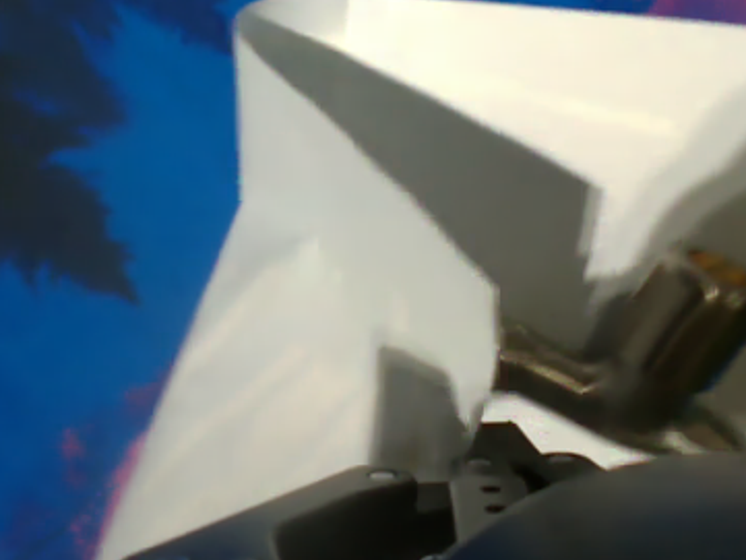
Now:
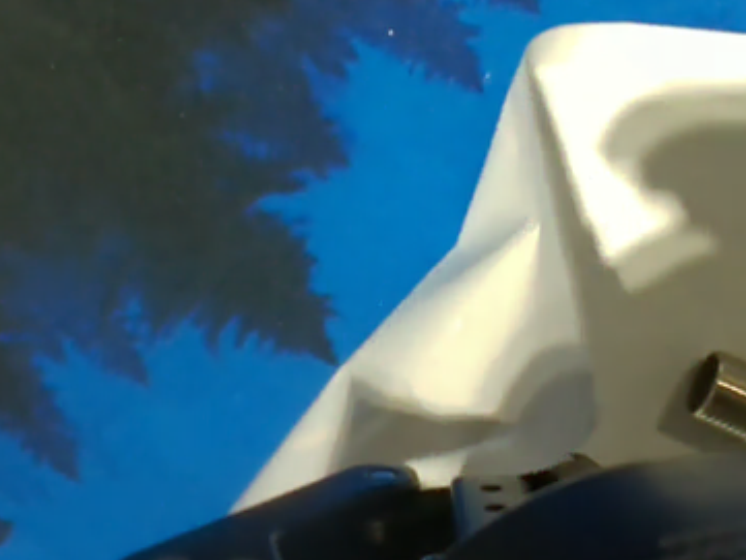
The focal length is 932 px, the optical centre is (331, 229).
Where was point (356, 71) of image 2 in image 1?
[121, 35]
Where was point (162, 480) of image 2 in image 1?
[5, 399]
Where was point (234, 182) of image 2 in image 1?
[31, 140]
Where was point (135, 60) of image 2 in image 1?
out of view
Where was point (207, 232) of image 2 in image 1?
[14, 185]
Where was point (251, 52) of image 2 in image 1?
[30, 20]
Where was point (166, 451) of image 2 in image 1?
[5, 374]
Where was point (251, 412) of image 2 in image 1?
[70, 343]
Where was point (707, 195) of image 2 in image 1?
[443, 153]
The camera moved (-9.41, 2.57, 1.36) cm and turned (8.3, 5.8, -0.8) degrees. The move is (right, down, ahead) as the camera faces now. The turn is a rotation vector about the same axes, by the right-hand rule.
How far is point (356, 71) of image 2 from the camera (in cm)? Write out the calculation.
Match in image 1: (121, 35)
Lens distortion: small
With the camera's turn undone = (121, 35) rotated by (-8.3, -5.8, 0.8) degrees = (26, 166)
Shift in x = 26 - 356 = -330 px
Pixels from centre = 26 - 331 = -305 px
Depth = (focal length * move right - pixels from centre * move ahead) / shift = (932 * (-9.41) - (-305) * 1.36) / (-330) = (-8770.12 - (-414.8)) / (-330) = -8355.32 / (-330) = 25.3 cm
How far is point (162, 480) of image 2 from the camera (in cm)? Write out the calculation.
Match in image 1: (5, 399)
Lens distortion: small
With the camera's turn undone = (5, 399) rotated by (-8.3, -5.8, 0.8) degrees = (-124, 548)
Shift in x = -124 - 162 = -286 px
Pixels from centre = -124 - 331 = -455 px
Depth = (focal length * move right - pixels from centre * move ahead) / shift = (932 * (-9.41) - (-455) * 1.36) / (-286) = (-8770.12 - (-618.8)) / (-286) = -8151.32 / (-286) = 28.5 cm
